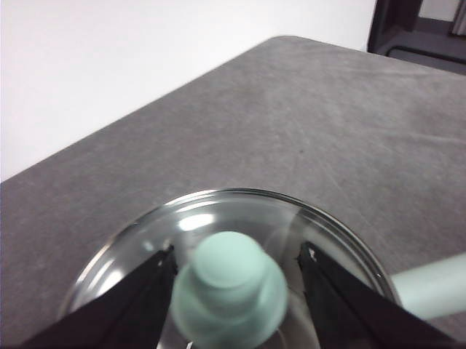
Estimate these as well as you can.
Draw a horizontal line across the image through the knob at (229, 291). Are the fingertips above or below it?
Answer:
above
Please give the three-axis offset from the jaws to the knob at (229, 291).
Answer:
0.3 cm to the left, then 1.3 cm down, then 1.4 cm back
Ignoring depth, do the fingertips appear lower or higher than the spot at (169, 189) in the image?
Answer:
lower
